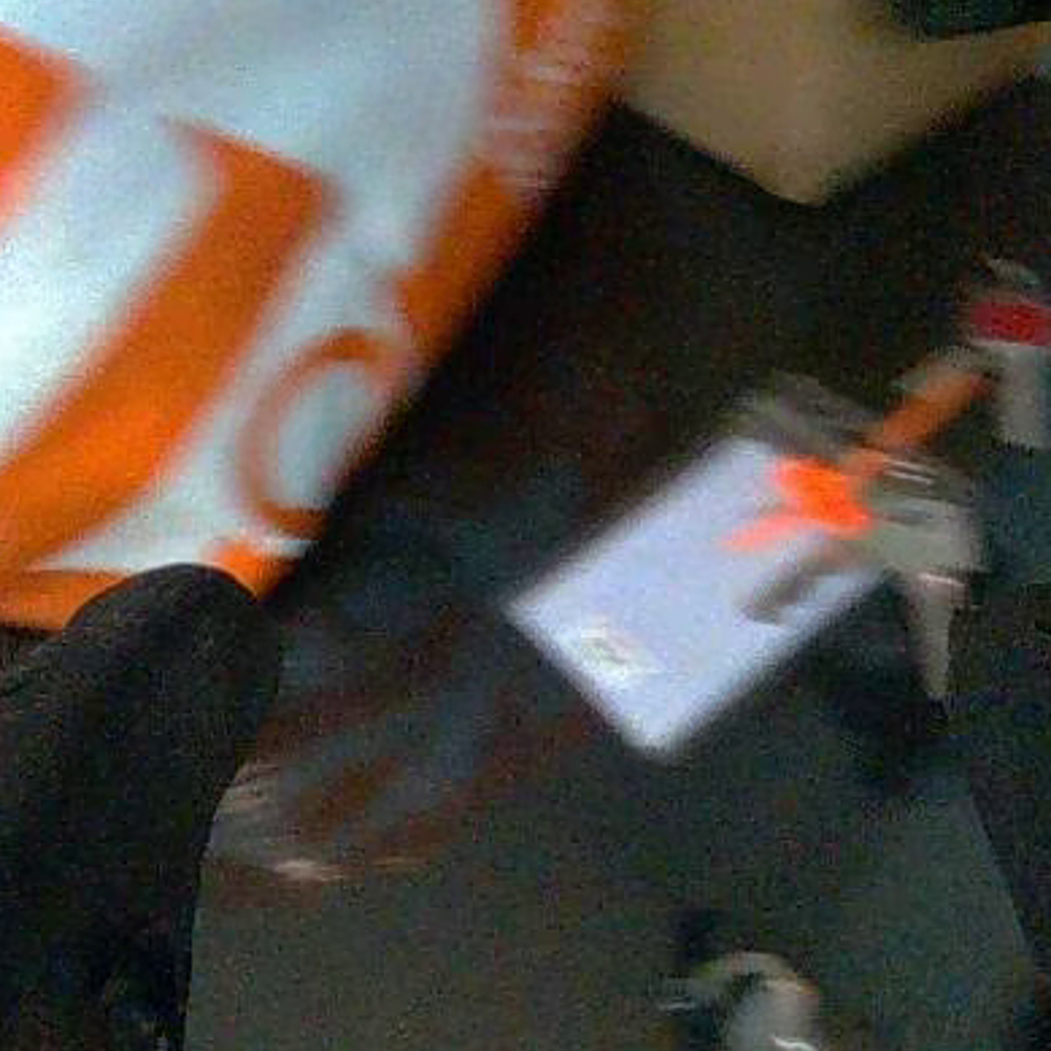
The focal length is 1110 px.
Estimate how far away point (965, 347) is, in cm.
26.6
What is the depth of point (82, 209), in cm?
18.6
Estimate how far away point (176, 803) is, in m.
0.079
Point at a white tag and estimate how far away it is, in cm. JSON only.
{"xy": [647, 620], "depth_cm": 23.9}
